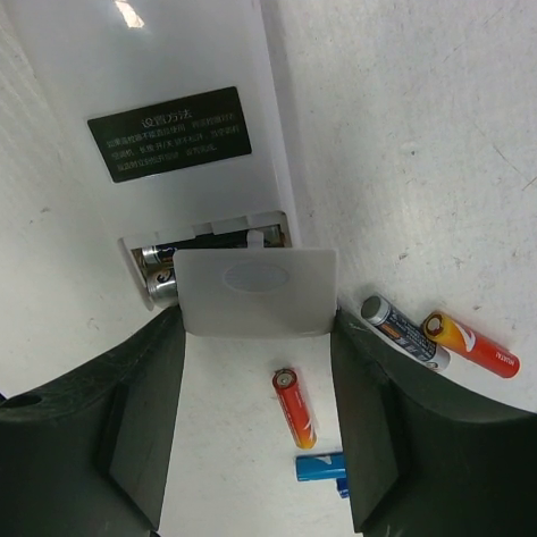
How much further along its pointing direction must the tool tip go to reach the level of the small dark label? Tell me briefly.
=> 1.3 cm in the pointing direction.
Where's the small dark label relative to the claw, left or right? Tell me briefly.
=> Left, I think.
